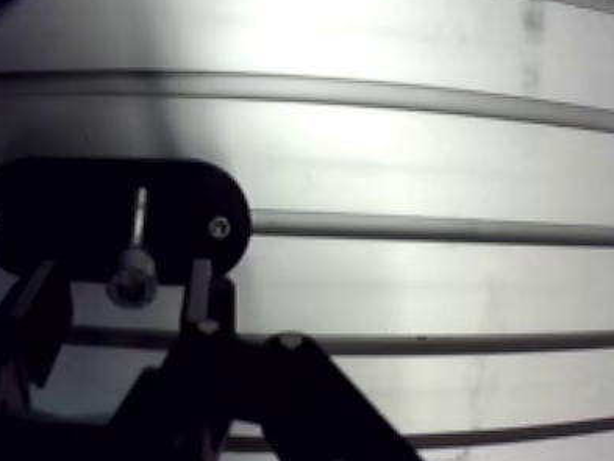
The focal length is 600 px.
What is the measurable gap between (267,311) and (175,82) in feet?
0.308

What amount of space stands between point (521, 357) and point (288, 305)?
110 millimetres

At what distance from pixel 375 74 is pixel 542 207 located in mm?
89

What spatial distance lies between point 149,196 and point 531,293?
163 mm

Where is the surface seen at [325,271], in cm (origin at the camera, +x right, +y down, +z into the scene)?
(0.7, 1.6, 23.1)

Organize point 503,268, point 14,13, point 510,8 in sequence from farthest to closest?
point 503,268, point 510,8, point 14,13

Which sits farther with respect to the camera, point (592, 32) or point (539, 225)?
point (539, 225)

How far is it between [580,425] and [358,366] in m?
0.131

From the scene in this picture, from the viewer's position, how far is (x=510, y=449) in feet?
0.881

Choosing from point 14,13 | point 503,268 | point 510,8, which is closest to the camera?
point 14,13

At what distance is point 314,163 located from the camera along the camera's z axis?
219 millimetres

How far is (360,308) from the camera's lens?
0.237 meters

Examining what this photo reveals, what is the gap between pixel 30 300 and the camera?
133mm

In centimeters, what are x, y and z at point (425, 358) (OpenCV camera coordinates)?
(5.1, 5.4, 24.7)

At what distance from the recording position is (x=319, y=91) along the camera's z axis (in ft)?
0.709

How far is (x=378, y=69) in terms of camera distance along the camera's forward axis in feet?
0.694

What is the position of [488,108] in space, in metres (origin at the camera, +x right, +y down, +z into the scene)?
(0.072, -0.047, 0.226)

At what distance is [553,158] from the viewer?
9.05 inches

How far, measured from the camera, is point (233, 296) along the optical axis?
159mm

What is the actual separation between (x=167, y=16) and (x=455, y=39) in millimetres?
105

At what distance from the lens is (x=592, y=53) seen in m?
0.220

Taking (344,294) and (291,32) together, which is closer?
(291,32)

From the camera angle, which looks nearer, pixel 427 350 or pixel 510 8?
pixel 510 8
